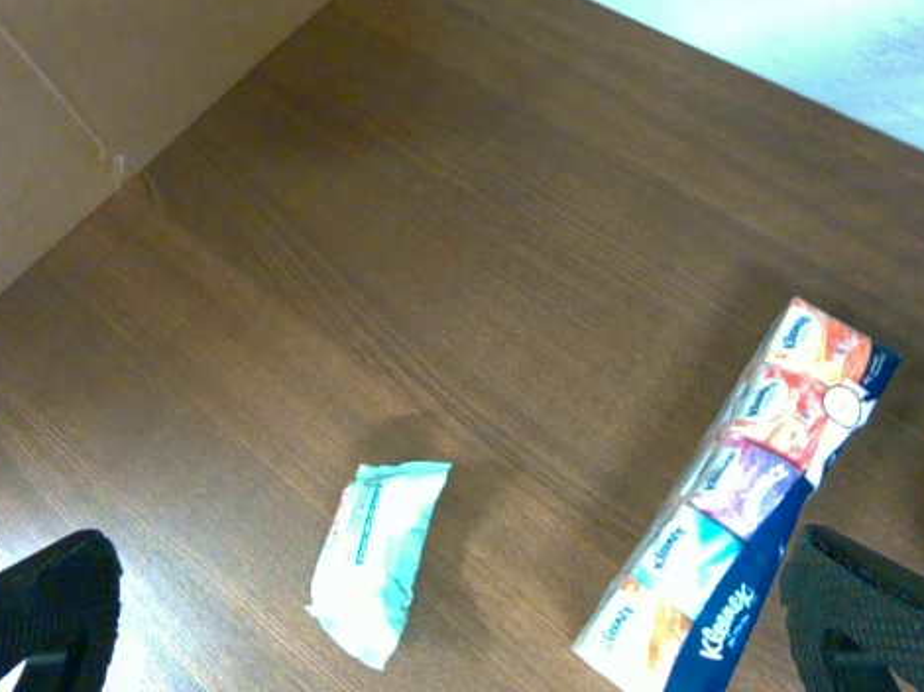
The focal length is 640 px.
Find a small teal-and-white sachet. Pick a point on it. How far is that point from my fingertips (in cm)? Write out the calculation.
Where the fingertips would meet: at (469, 565), depth ≈ 9.5 cm
Small teal-and-white sachet: at (380, 561), depth ≈ 38.7 cm
Forward = object depth - fingertip depth = 38.7 - 9.5 = 29.2 cm
Right of the fingertips ≈ -5.7 cm
Down from the fingertips ≈ 10.1 cm
Straight-line distance = sqrt(forward^2 + right^2 + down^2) = sqrt(29.2^2 + (-5.7)^2 + 10.1^2) = 31.4 cm
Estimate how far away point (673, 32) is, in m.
0.60
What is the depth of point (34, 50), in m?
0.46
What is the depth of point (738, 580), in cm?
35.0
